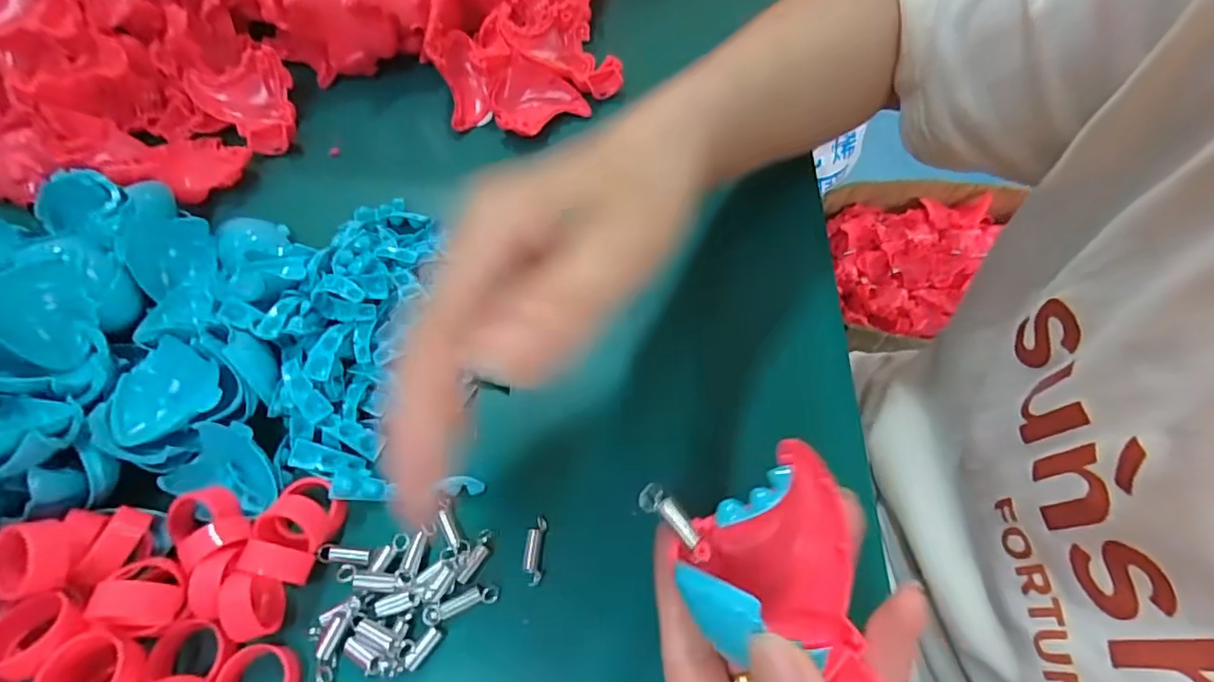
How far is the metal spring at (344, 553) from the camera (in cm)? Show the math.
Edge pixels: (318, 553), (371, 556)
True size ≈ 2.1 cm
Size in pixels = sqrt((371 - 318)^2 + (556 - 553)^2) = 53 px
Focal length ≈ 560 px
Depth = focal length * true size / size in pixels = 560 * 2.1 / 53 = 22.2 cm
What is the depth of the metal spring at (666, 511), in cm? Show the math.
Edge pixels: (641, 491), (699, 539)
True size ≈ 2.4 cm
Size in pixels = sqrt((699 - 641)^2 + (539 - 491)^2) = 75 px
Depth = focal length * true size / size in pixels = 560 * 2.4 / 75 = 17.9 cm
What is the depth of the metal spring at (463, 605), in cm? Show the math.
Edge pixels: (422, 619), (498, 589)
True size ≈ 3.2 cm
Size in pixels = sqrt((498 - 422)^2 + (619 - 589)^2) = 82 px
Depth = focal length * true size / size in pixels = 560 * 3.2 / 82 = 21.9 cm
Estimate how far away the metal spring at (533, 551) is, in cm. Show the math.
Edge pixels: (538, 516), (530, 585)
True size ≈ 2.8 cm
Size in pixels = sqrt((538 - 530)^2 + (585 - 516)^2) = 69 px
Depth = focal length * true size / size in pixels = 560 * 2.8 / 69 = 22.7 cm
